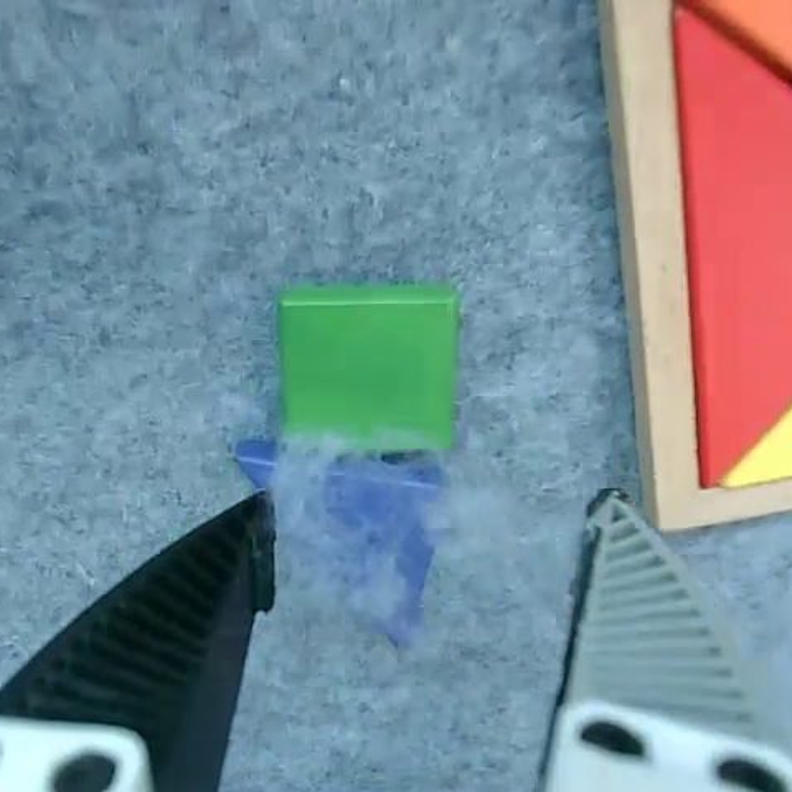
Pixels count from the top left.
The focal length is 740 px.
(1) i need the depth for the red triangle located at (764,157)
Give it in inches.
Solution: 5.1 in
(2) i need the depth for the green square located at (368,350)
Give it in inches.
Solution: 5.7 in
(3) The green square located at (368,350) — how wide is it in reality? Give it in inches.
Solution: 1.3 in
